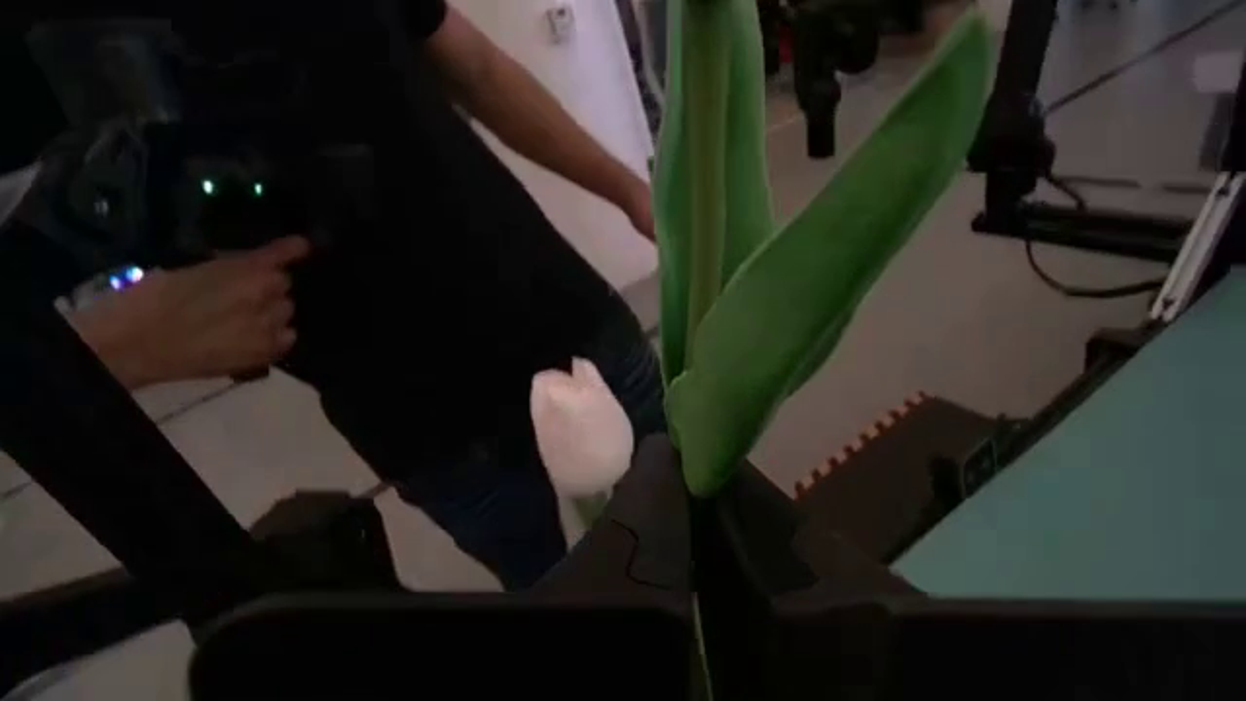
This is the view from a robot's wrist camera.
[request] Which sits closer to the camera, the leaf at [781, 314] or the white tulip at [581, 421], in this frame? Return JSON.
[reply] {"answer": "leaf"}
